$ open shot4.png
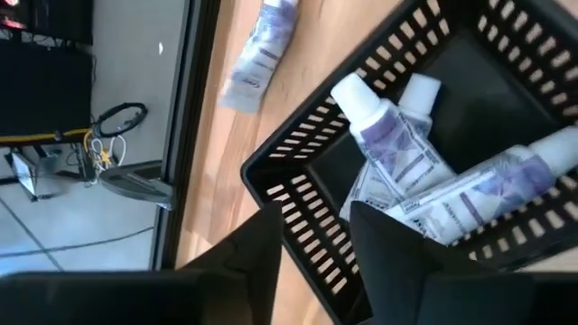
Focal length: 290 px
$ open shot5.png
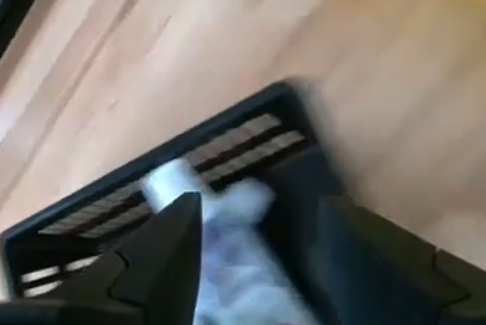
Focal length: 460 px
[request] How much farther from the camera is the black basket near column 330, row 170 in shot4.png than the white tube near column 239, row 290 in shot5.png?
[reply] 34 mm.
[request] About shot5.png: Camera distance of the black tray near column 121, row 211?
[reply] 204 mm.
